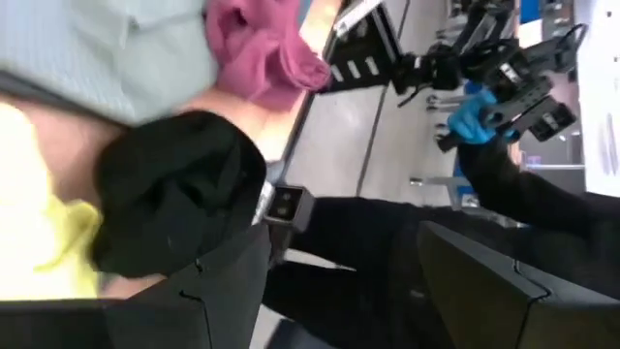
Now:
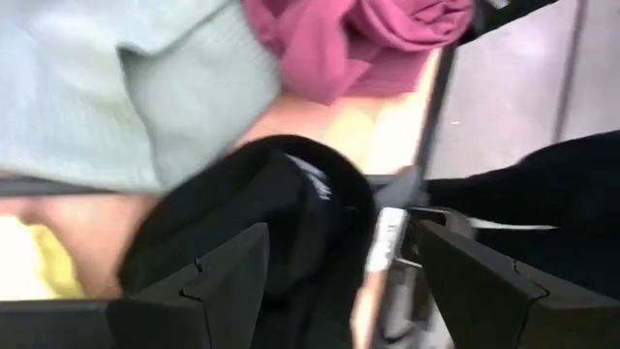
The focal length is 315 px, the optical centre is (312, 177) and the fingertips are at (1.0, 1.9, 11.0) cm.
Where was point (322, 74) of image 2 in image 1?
[251, 81]
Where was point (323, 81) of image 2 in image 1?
[250, 85]
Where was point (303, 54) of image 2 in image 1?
[243, 66]
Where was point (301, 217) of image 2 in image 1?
[226, 162]
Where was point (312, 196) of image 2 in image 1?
[234, 153]
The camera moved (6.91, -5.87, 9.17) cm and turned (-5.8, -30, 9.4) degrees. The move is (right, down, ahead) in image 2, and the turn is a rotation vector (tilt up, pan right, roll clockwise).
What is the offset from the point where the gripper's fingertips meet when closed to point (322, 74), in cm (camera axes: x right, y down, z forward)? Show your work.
Match in image 1: (251, 81)
Lens distortion: small
Without the rotation = (251, 81) rotated by (5.8, 30, -9.4) degrees = (402, 39)
Disparity in x = 402 - 322 = 80 px
Pixels from centre = 402 - 312 = 90 px
Depth = (focal length * move right - pixels from centre * move ahead) / disparity = (315 * 6.91 - 90 * 9.17) / 80 = (2176.65 - 825.3) / 80 = 1351.35 / 80 = 16.9 cm
Right of the camera = (x - centre x) * depth / focal length = (322 - 312) * 16.9 / 315 = 0.5 cm
Down from the camera = (y - centre y) * depth / focal length = (74 - 177) * 16.9 / 315 = -5.5 cm
Offset = (right, down, depth) - fingertips = (0.5, -5.5, 16.9) - (1.0, 1.9, 11.0) = (-0.5, -7.4, 5.9) cm
Would the fingertips close on that exact spot? no
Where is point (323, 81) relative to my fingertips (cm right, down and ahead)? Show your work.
Match in image 1: (250, 85)
Lens distortion: small
Without the rotation = (250, 85) rotated by (5.8, 30, -9.4) degrees = (401, 44)
Disparity in x = 401 - 323 = 78 px
Pixels from centre = 401 - 312 = 89 px
Depth = (focal length * move right - pixels from centre * move ahead) / disparity = (315 * 6.91 - 89 * 9.17) / 78 = (2176.65 - 816.13) / 78 = 1360.52 / 78 = 17.4 cm
Right of the camera = (x - centre x) * depth / focal length = (323 - 312) * 17.4 / 315 = 0.6 cm
Down from the camera = (y - centre y) * depth / focal length = (81 - 177) * 17.4 / 315 = -5.3 cm
Offset = (right, down, depth) - fingertips = (0.6, -5.3, 17.4) - (1.0, 1.9, 11.0) = (-0.4, -7.2, 6.4) cm
Would the fingertips close on that exact spot? no
